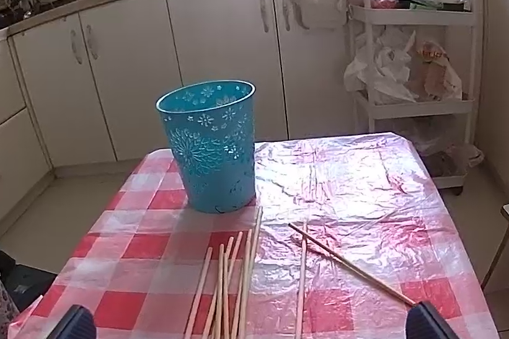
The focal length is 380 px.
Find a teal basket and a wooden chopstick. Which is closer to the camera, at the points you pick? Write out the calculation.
Teal basket: pixel (209, 121), depth ≈ 45.5 cm
Wooden chopstick: pixel (188, 331), depth ≈ 36.0 cm
Depths: 36.0 < 45.5
Closer: wooden chopstick
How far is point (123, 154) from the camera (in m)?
1.582
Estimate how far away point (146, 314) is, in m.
0.387
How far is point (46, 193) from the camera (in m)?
1.595
